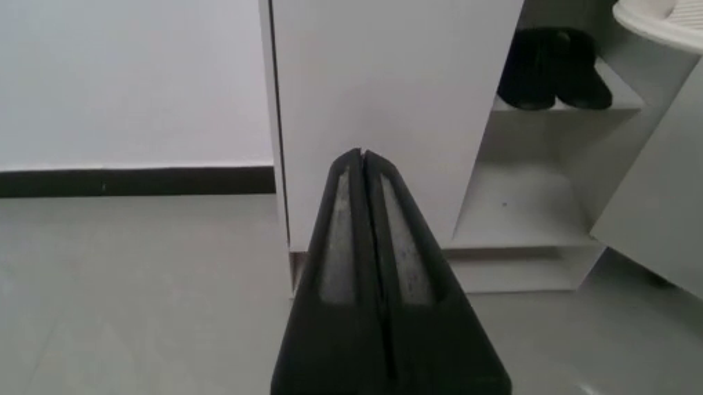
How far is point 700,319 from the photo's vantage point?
770mm

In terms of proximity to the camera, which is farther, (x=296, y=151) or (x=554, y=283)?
(x=554, y=283)

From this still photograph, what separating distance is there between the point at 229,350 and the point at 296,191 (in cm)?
29.5

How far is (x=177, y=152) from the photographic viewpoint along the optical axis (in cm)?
82.3

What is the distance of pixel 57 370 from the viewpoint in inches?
25.27

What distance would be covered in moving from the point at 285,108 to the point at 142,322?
0.456 meters

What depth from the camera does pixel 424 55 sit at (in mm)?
442

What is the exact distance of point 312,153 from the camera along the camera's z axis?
0.511 meters

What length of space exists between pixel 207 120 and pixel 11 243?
426 millimetres

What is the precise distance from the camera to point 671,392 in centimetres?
68.6

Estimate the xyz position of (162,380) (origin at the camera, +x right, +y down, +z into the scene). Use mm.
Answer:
(-273, 263, 644)

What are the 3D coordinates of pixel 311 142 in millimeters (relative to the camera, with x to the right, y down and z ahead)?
(-45, -61, 499)

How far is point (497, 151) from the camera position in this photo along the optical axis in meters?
0.815

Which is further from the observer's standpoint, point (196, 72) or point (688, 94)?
point (196, 72)

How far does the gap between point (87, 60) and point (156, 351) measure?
18.30 inches

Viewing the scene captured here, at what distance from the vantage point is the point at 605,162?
2.198ft

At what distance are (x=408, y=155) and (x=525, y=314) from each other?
0.390 metres

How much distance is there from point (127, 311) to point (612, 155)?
765mm

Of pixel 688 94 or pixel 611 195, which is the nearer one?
pixel 688 94

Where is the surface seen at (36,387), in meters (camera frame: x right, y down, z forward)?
(-0.449, 0.271, 0.626)

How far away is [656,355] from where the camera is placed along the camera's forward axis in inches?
28.42
